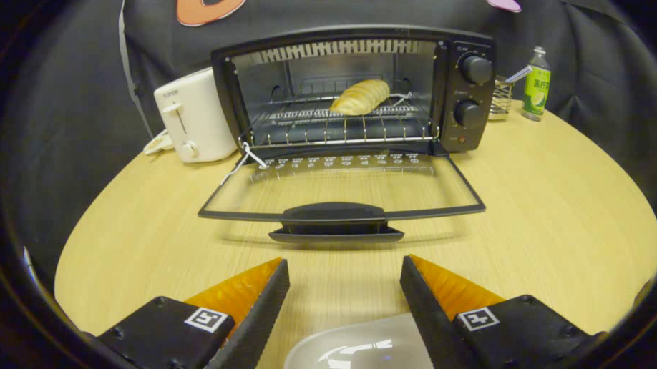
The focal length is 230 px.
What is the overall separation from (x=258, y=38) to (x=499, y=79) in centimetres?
45.2

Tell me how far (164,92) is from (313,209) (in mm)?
317

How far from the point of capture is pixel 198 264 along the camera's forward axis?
189 millimetres

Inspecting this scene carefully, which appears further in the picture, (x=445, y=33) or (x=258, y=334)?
(x=445, y=33)

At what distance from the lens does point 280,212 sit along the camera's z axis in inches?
9.47

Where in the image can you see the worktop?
[562,212]

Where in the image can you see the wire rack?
(340, 126)

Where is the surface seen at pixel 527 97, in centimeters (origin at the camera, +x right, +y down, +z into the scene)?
(45.2, -22.3, 33.7)

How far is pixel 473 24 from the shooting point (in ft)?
1.362

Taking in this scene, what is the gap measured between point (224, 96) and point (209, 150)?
0.406ft

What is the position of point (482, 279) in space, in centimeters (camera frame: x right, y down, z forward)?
(12.1, 9.2, 13.9)

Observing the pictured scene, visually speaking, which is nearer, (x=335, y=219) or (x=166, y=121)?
(x=335, y=219)

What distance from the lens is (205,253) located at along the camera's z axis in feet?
0.661

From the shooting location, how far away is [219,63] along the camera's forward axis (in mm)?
209

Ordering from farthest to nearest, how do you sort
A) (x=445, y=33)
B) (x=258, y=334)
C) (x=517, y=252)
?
1. (x=445, y=33)
2. (x=517, y=252)
3. (x=258, y=334)

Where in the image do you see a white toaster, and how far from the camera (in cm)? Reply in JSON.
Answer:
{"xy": [190, 115], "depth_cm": 28.2}

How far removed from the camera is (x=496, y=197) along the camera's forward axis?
0.684 feet

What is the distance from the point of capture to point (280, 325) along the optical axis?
0.450ft

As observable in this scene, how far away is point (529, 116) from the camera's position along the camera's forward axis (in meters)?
0.356

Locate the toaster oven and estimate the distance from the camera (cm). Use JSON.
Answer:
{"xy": [466, 93], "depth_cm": 21.1}

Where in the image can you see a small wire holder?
[502,97]

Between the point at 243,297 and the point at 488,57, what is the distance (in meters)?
0.323

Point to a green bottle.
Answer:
(536,84)
